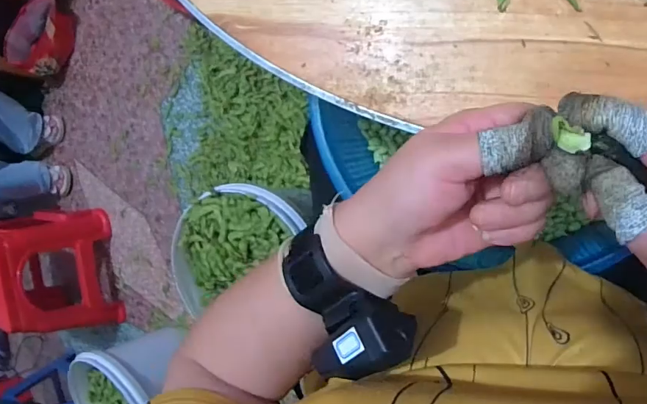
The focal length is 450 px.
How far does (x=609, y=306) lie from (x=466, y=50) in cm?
24.0

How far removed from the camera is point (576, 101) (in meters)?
0.176

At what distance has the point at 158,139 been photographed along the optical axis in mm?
1337

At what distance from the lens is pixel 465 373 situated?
271 millimetres

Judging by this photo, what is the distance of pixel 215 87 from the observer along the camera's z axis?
1.214 metres

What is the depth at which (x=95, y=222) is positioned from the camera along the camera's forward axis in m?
1.452

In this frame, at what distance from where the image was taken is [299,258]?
272 mm

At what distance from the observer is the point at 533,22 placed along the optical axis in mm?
249

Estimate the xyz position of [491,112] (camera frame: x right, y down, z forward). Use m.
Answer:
(0.086, -0.046, 0.219)

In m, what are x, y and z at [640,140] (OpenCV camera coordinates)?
(0.135, -0.022, 0.160)

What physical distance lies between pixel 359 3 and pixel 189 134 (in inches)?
42.06

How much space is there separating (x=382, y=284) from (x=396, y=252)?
0.029 m

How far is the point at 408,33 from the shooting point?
280 mm

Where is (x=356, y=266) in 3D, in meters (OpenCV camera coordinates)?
(0.017, 0.037, 0.257)

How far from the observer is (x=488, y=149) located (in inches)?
7.90

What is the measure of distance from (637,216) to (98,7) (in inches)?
67.48

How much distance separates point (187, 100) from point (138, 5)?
424mm
